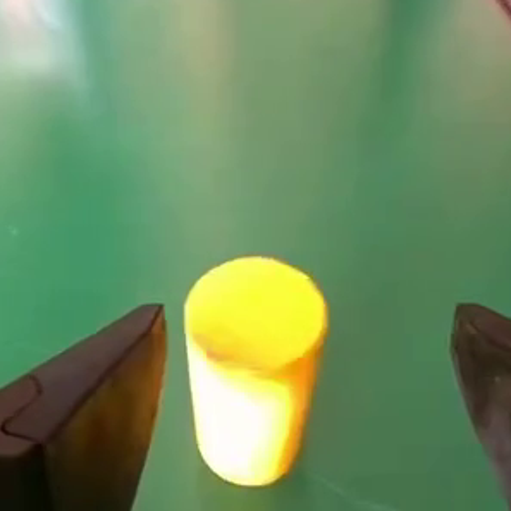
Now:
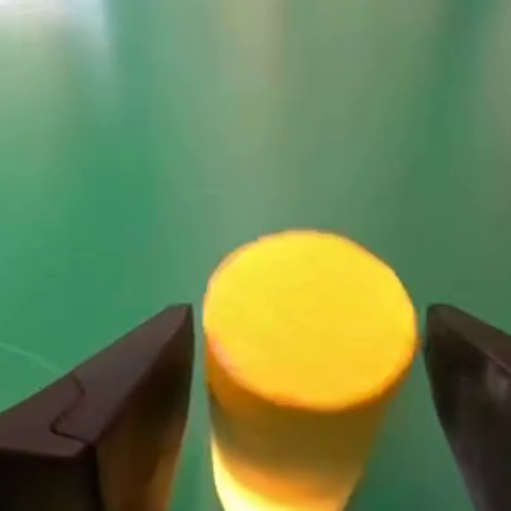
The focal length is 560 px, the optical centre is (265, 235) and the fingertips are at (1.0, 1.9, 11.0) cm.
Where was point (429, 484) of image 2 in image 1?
[363, 419]
